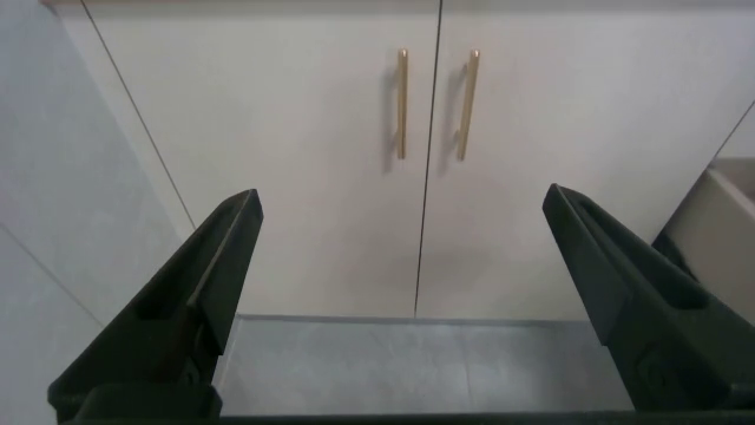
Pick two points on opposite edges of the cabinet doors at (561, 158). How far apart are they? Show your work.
Actual size ~ 36.8 cm
Opposite edges: (431, 157), (711, 161)
Size in the image = sqrt((711 - 431)**2 + (161 - 157)**2) = 280 px
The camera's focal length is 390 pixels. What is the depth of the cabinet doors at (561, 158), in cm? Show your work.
Depth = focal length * actual size / size in the image = 390 * 36.8 / 280 = 51.3 cm
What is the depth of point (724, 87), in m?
0.427
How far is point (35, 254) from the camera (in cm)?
38.8
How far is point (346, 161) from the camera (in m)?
0.500
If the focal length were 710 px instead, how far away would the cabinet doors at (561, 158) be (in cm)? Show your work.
Depth = focal length * actual size / size in the image = 710 * 36.8 / 280 = 93.3 cm
